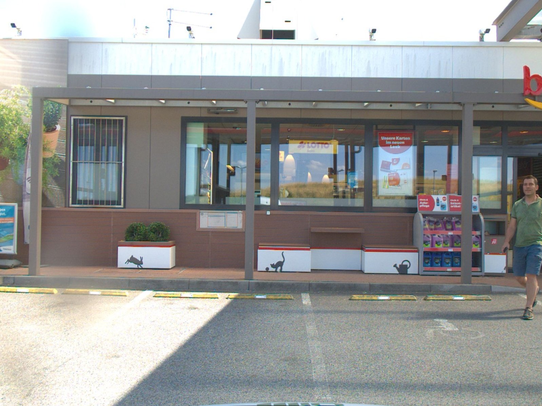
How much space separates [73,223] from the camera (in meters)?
10.9

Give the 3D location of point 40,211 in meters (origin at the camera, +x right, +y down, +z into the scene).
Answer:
(-3.93, 0.14, 9.32)

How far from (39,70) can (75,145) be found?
5.19 feet

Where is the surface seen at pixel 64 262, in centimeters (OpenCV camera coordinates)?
(-409, 112, 1085)

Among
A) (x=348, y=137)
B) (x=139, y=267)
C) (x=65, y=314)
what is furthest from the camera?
(x=348, y=137)

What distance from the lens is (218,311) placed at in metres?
7.44

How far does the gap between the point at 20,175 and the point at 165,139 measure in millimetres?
2961

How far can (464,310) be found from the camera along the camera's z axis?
752cm

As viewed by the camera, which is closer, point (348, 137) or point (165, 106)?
point (165, 106)

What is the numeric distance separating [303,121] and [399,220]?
105 inches

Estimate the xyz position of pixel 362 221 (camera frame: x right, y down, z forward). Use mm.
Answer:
(1798, 346, 10781)

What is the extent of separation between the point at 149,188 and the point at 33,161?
7.60 ft

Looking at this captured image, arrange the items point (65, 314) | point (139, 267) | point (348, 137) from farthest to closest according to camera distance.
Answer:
point (348, 137)
point (139, 267)
point (65, 314)

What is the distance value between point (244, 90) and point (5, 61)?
190 inches

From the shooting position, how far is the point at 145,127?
10920mm

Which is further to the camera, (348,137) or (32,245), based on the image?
(348,137)

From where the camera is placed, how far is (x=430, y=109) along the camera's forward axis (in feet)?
35.4

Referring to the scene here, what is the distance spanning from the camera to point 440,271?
10139mm

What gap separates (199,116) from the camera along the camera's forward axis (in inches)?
427

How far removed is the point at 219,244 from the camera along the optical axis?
10.8 m

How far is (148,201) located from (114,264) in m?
1.36

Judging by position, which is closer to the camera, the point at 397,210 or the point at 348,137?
the point at 397,210

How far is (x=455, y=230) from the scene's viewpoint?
10163 millimetres
